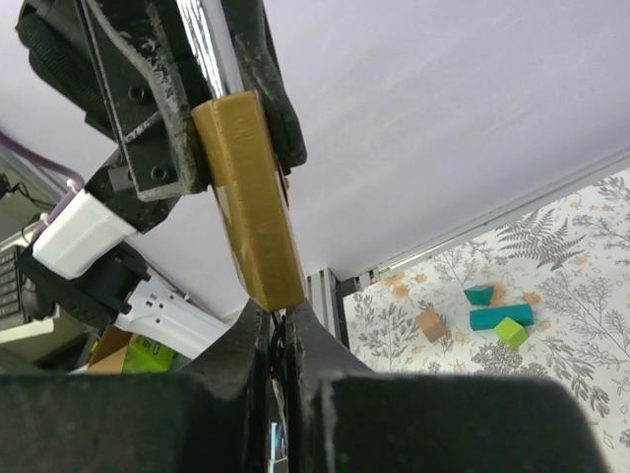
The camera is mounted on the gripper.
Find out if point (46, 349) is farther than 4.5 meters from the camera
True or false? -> false
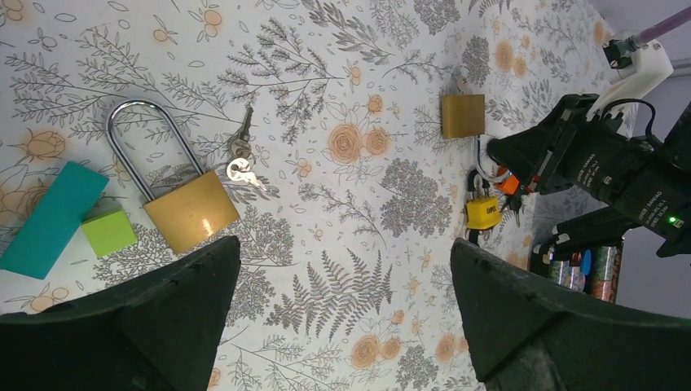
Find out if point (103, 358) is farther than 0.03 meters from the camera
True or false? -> true
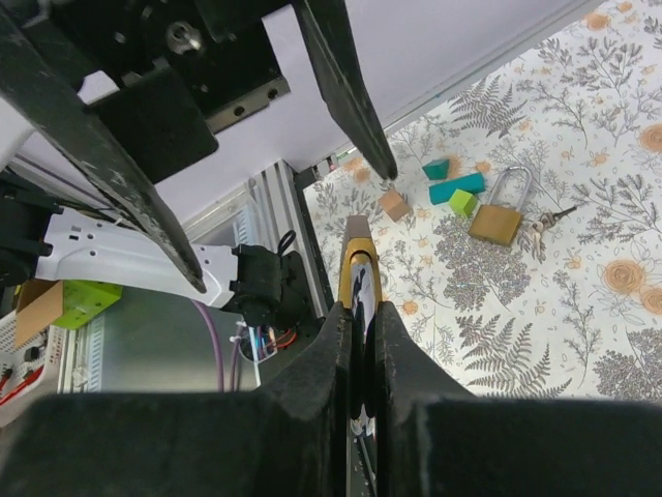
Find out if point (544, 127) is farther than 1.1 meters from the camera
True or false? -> false
